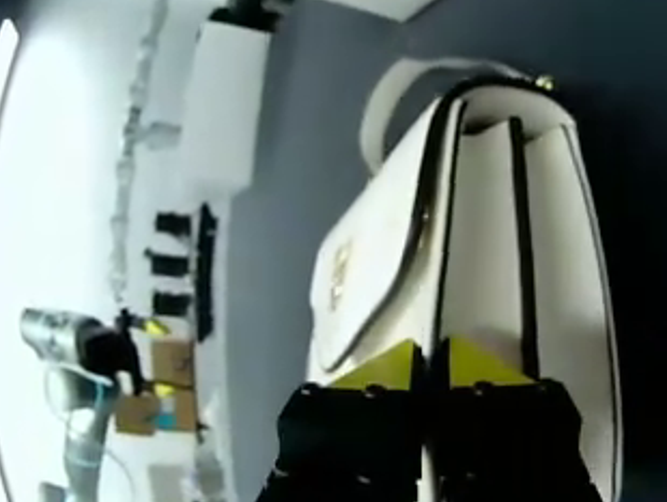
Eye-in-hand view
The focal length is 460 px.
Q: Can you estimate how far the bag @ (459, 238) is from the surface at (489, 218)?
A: About 1.1 cm
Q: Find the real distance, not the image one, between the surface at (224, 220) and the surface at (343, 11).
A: About 81.6 cm
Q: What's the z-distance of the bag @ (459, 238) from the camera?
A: About 12.7 cm
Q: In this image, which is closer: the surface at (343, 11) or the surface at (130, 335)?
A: The surface at (343, 11)
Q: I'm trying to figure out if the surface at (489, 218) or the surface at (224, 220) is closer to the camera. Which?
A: The surface at (489, 218)
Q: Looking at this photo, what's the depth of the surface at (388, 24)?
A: About 34.0 cm
